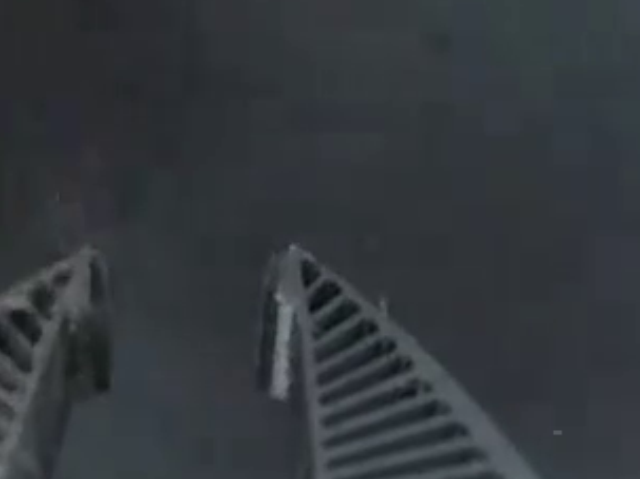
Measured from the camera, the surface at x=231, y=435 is 211 millimetres away.
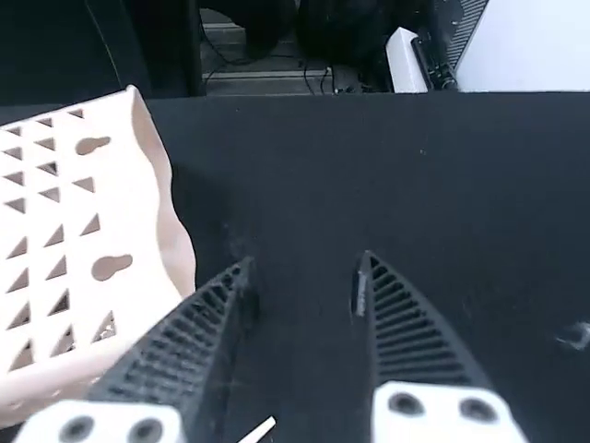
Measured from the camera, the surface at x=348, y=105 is 307 millimetres away.
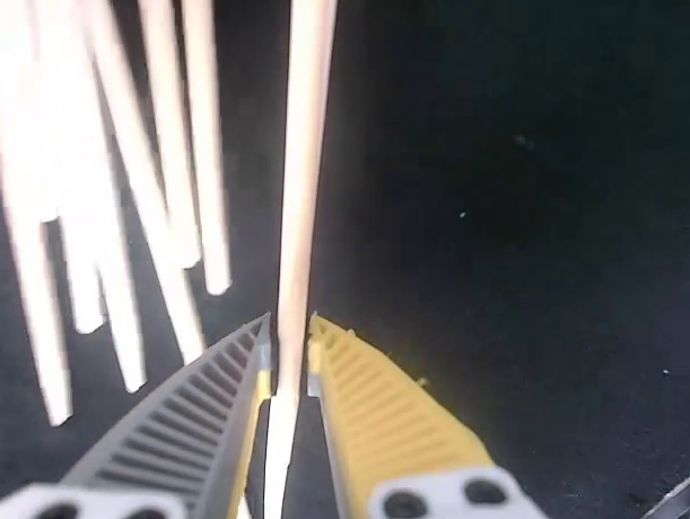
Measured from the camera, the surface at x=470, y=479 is 77 millimetres away.
